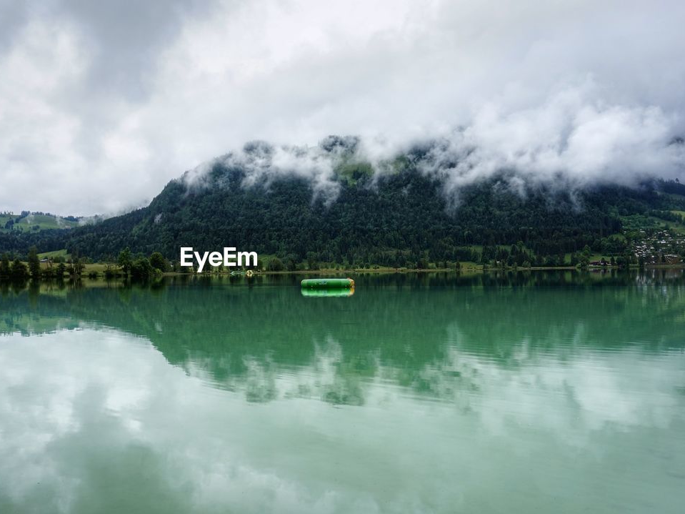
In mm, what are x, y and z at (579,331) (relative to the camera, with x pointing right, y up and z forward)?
(14814, -4675, 35425)

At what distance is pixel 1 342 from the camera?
3278cm

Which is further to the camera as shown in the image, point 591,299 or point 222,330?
point 591,299

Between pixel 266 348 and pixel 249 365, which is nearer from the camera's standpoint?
pixel 249 365

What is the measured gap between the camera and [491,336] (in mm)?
33570

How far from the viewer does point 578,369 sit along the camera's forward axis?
2386 cm

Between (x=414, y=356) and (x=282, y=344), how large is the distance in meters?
8.23

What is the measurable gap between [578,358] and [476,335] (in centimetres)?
812

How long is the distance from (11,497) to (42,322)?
3827 centimetres

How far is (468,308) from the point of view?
53165mm

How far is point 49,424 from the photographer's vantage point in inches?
629

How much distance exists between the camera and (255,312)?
52608 mm

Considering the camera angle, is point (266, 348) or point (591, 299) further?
point (591, 299)

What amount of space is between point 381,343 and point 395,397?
12.2m

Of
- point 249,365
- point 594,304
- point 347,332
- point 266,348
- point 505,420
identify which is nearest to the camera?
point 505,420

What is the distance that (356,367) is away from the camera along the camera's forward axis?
958 inches

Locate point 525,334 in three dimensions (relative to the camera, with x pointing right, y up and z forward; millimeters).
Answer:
(11133, -4734, 34283)

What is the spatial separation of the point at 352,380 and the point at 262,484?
10.1 m

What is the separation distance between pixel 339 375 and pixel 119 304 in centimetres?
4772

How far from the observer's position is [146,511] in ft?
33.9

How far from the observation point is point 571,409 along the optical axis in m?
17.8

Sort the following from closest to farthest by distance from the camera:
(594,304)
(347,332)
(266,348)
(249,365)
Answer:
1. (249,365)
2. (266,348)
3. (347,332)
4. (594,304)

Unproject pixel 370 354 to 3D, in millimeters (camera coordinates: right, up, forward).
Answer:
(1369, -4918, 27462)
